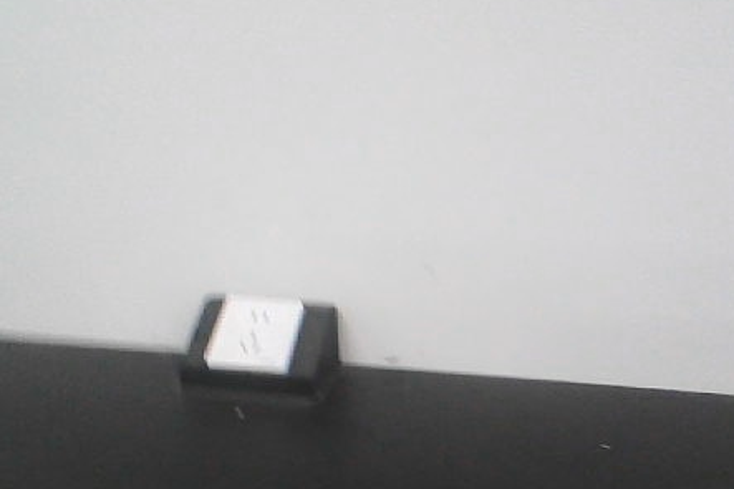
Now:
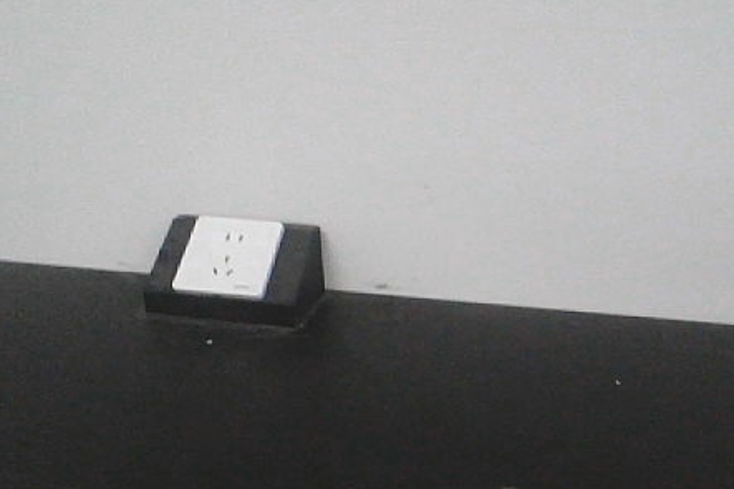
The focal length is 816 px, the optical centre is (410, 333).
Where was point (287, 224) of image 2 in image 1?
[306, 304]
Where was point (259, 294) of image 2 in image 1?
[283, 369]
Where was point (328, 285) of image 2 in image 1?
[344, 360]
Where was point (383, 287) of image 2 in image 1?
[393, 361]
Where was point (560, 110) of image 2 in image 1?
[547, 207]
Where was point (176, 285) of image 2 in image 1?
[209, 363]
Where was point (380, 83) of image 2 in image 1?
[389, 185]
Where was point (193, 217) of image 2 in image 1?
[221, 298]
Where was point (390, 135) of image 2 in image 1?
[398, 229]
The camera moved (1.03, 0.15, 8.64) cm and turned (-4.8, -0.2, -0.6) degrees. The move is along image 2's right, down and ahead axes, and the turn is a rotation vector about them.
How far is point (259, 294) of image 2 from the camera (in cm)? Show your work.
Same point in image 1: (283, 369)
Lens distortion: small
With the camera's turn undone = (283, 369) rotated by (4.8, 0.2, 0.6) degrees = (286, 299)
Parallax in x = 286 − 259 = 27 px
Pixels from centre = 286 − 410 = -124 px
Depth = (focal length × move right − pixels from centre × move ahead) / parallax = (816 × 1.03 − (-124) × 8.64) / 27 = (840.48 − (-1071.36)) / 27 = 1911.84 / 27 = 70.8 cm
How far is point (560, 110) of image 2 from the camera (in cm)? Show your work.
Same point in image 1: (547, 207)
Lens distortion: small
With the camera's turn undone = (547, 207) rotated by (4.8, 0.2, 0.6) degrees = (554, 137)
Parallax in y = 137 − 110 = 27 px
Pixels from centre = 137 − 333 = -196 px
Depth = (focal length × move down − pixels from centre × move ahead) / parallax = (816 × 0.15 − (-196) × 8.64) / 27 = (122.4 − (-1693.44)) / 27 = 1815.84 / 27 = 67.3 cm
